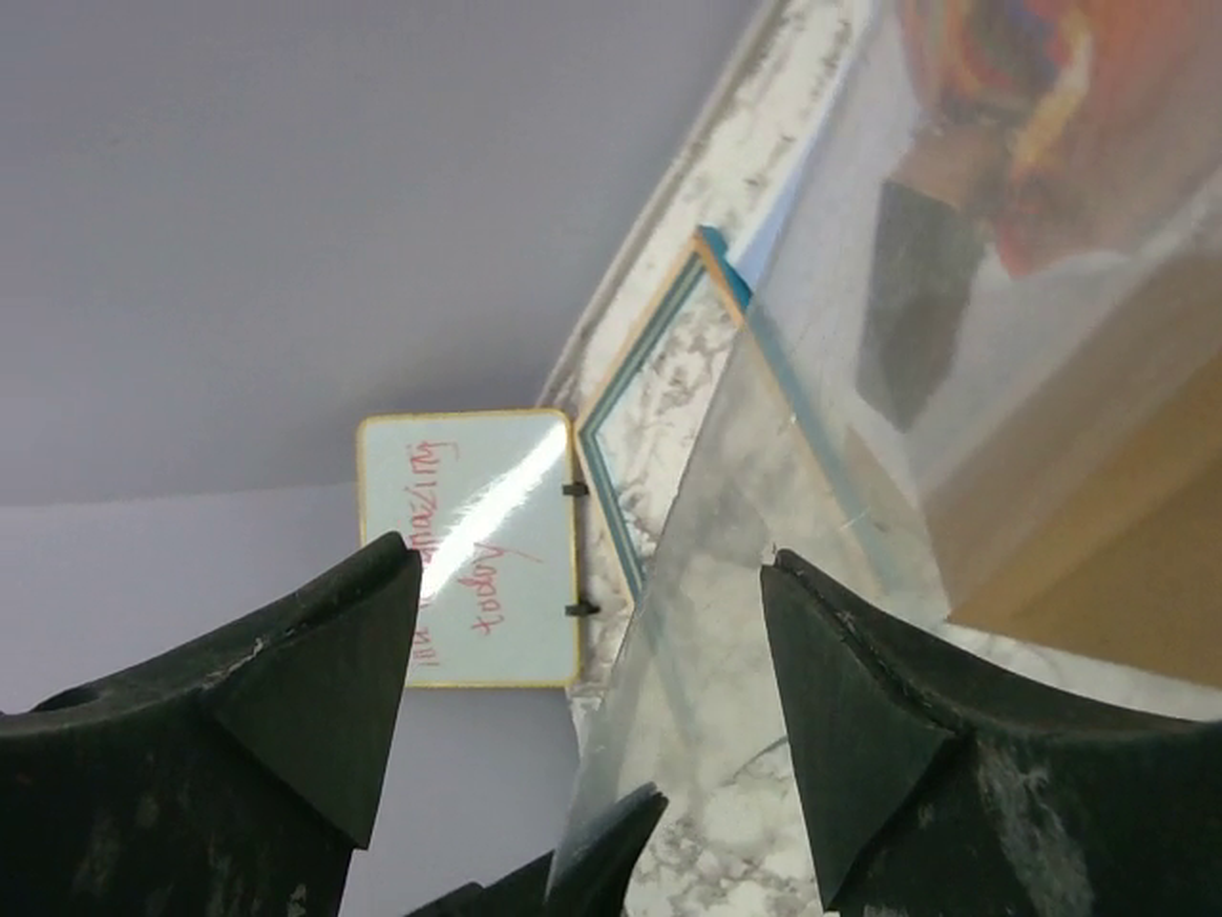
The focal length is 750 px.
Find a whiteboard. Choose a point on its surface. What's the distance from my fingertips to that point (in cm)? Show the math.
Where the fingertips would meet: at (587, 562), depth ≈ 14.9 cm
Whiteboard: at (468, 486), depth ≈ 95.3 cm
Forward = object depth - fingertip depth = 95.3 - 14.9 = 80.4 cm
Right of the fingertips ≈ -18.3 cm
Down from the fingertips ≈ 0.9 cm
Distance = √(forward² + right² + down²) = √(80.4² + (-18.3)² + 0.9²) = 82.5 cm
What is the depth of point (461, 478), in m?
0.954
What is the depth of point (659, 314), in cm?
78.4
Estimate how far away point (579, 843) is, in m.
0.243
